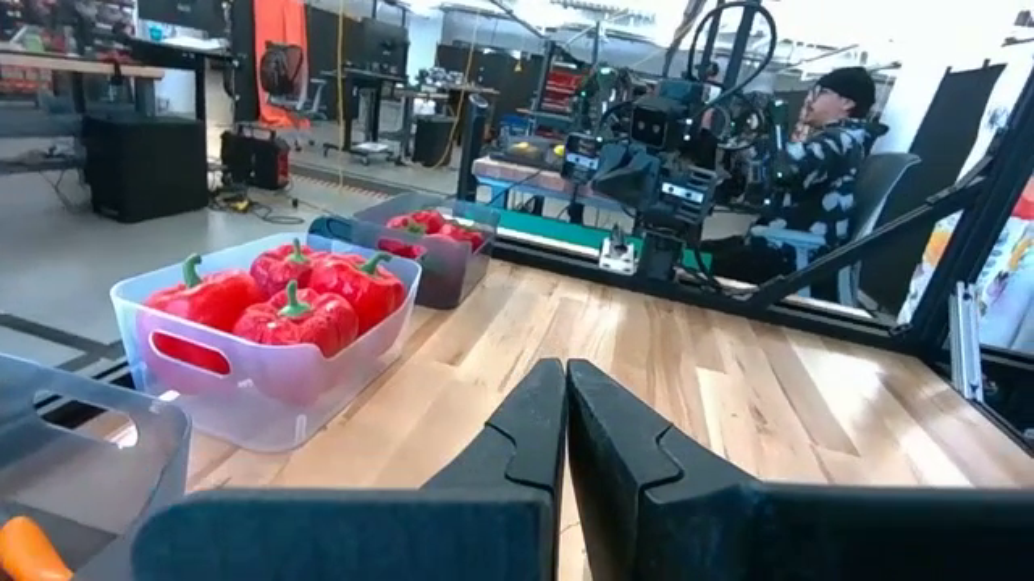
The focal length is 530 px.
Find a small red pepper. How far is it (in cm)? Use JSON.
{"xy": [353, 276], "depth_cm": 40.1}
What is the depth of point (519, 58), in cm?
410.8
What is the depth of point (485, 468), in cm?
6.1
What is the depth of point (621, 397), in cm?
8.4
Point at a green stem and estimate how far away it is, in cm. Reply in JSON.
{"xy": [296, 309], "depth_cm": 33.9}
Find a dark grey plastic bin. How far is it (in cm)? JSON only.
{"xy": [84, 483], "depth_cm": 27.8}
